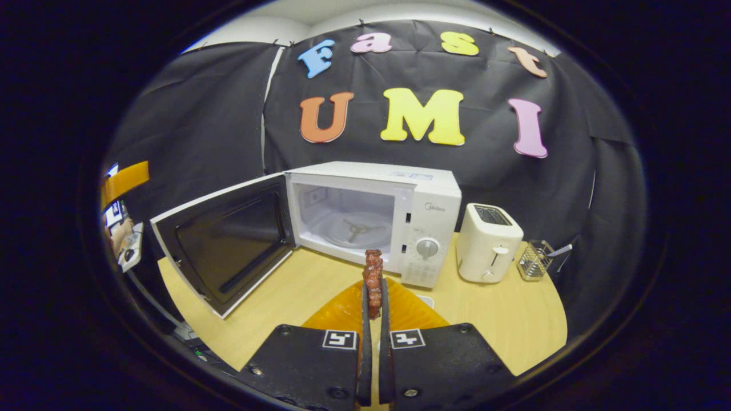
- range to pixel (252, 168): 35.6 in
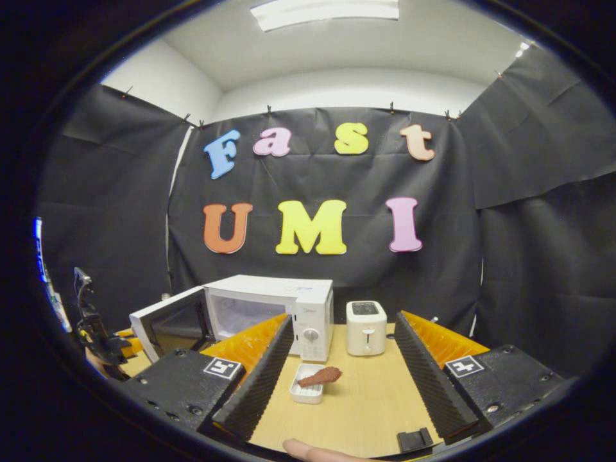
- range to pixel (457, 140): 35.5 in
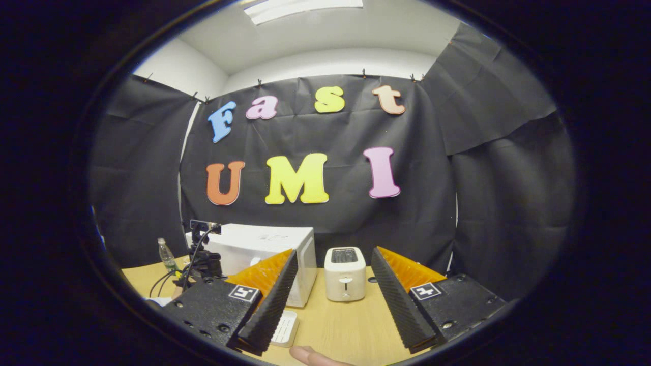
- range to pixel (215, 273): 9.7 in
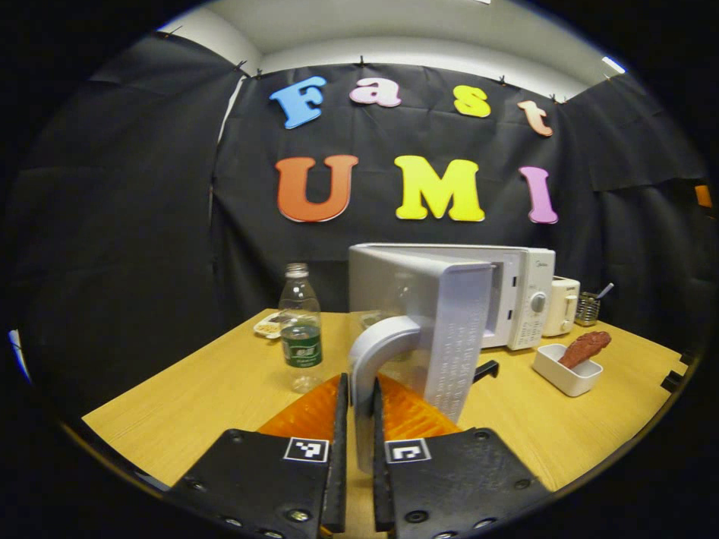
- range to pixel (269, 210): 30.8 in
